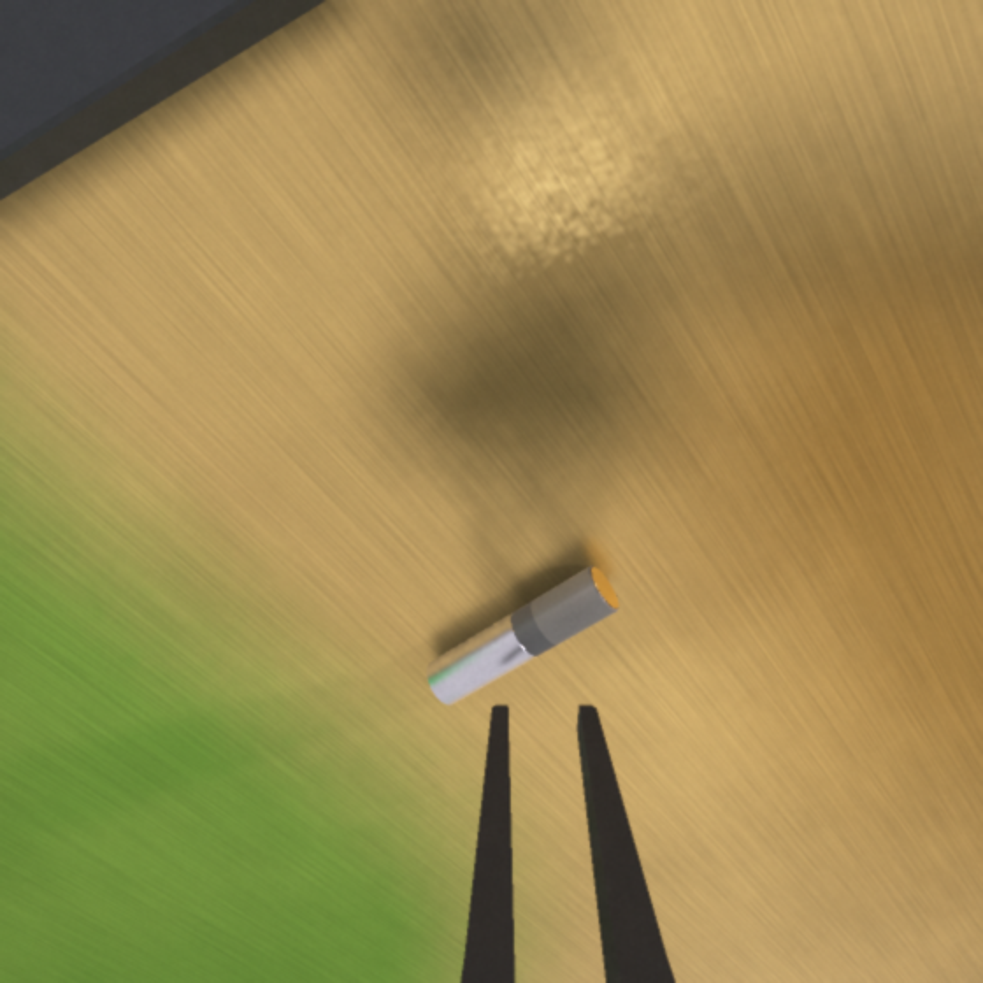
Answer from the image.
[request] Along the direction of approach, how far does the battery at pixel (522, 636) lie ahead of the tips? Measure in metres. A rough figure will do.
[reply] 0.01 m
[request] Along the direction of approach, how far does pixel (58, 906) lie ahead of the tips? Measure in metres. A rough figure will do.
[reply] 0.02 m
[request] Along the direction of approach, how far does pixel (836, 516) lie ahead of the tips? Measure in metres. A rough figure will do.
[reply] 0.02 m
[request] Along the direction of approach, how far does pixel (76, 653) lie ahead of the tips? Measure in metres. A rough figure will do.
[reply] 0.02 m
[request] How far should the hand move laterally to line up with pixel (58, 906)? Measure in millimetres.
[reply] 143 mm left
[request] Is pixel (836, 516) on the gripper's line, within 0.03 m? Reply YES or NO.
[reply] NO
